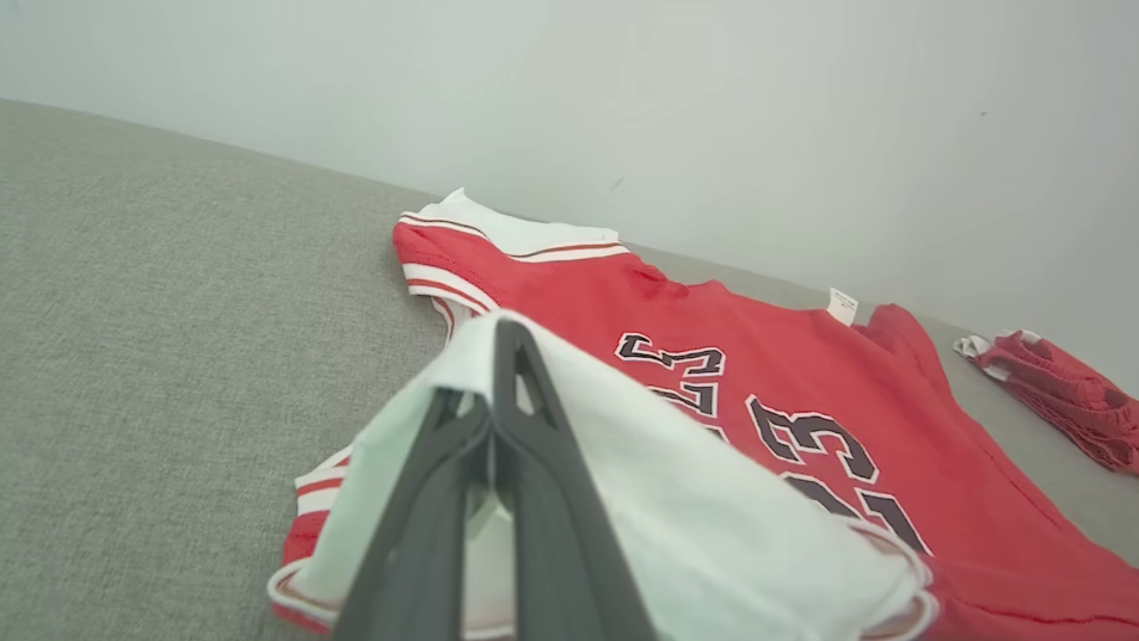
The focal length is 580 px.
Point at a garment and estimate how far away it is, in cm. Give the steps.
Position in the image: (1059, 387)
Endpoints: (1065, 433), (1102, 377)
Apparent span = √((1102 − 1065)² + (433 − 377)²) = 67 px
Physical span ≈ 5.2 cm
Distance = focal length × physical span ÷ apparent span = 580 × 5.2 ÷ 67 = 45.0 cm
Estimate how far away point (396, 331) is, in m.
0.29
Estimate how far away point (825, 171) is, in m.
0.67
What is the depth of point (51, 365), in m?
0.22
